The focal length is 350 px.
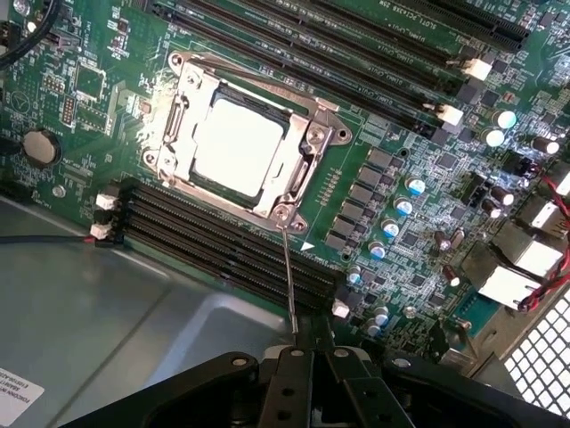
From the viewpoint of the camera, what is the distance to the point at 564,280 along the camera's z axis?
0.504ft

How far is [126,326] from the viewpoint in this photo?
175 millimetres

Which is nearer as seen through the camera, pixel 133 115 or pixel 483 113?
pixel 483 113

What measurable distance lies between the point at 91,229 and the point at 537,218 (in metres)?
0.24

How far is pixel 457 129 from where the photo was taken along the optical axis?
0.17 m

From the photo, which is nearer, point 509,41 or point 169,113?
point 509,41

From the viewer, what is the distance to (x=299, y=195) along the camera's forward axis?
0.624 ft

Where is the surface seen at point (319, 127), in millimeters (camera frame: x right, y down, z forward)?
(17, -45, 174)

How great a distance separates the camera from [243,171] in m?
0.19

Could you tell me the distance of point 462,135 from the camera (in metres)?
0.17

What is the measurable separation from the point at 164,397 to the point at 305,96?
5.68 inches

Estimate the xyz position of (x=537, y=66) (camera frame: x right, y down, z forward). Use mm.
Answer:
(114, -68, 156)

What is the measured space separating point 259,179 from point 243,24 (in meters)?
0.07

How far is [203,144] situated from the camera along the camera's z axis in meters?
0.18

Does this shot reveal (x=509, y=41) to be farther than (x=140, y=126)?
No

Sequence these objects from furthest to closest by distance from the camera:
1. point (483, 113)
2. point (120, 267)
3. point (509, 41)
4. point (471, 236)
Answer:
point (120, 267), point (471, 236), point (483, 113), point (509, 41)

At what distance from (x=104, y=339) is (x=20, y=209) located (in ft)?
0.38

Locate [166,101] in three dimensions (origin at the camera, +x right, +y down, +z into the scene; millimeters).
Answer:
(-64, -63, 188)

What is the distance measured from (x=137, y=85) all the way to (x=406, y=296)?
0.632 ft

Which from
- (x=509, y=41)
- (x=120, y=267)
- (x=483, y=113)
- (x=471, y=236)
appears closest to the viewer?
(x=509, y=41)

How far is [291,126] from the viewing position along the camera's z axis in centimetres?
17.4

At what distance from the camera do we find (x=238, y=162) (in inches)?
7.29
